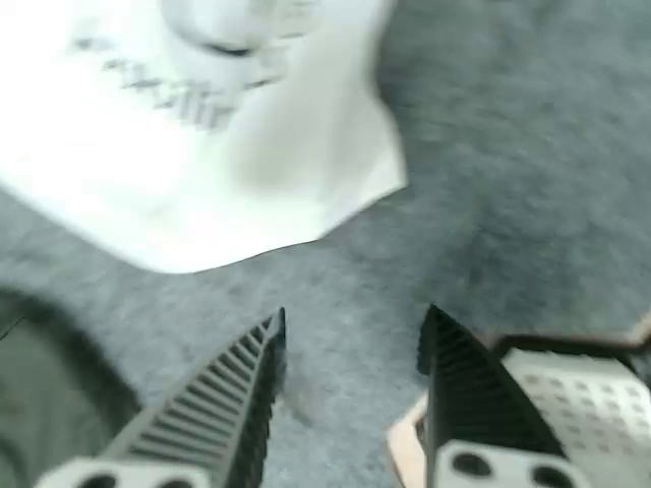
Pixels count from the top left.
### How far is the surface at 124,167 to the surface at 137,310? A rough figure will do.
7 cm.

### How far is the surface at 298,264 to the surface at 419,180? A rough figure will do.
7 cm.

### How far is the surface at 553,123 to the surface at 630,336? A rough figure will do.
11 cm.

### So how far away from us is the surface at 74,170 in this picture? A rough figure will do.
21 cm.

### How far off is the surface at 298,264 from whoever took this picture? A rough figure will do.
21 cm.

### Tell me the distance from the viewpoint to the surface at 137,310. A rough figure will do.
23 cm.

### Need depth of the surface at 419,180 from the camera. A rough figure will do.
20 cm.

